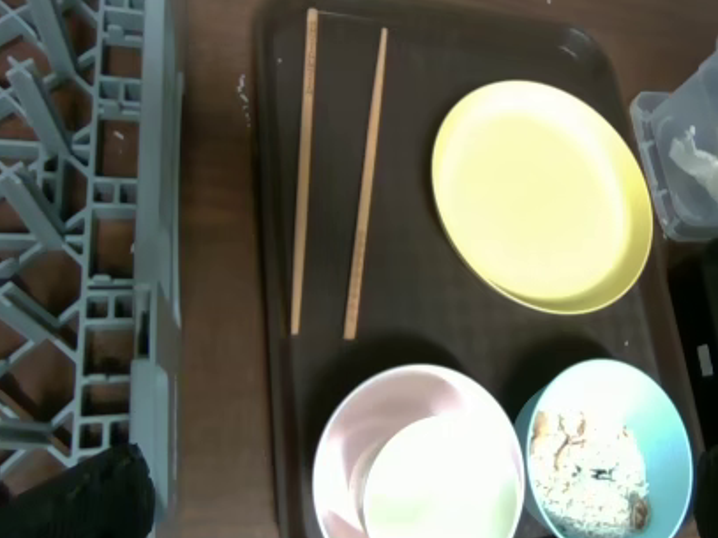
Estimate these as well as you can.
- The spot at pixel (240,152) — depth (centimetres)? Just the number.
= 38
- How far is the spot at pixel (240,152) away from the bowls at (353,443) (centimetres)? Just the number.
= 20
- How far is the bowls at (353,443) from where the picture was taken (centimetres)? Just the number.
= 32
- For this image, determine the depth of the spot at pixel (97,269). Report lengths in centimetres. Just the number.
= 33
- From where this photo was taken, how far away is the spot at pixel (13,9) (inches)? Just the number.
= 14
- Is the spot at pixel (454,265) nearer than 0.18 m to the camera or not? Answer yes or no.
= no
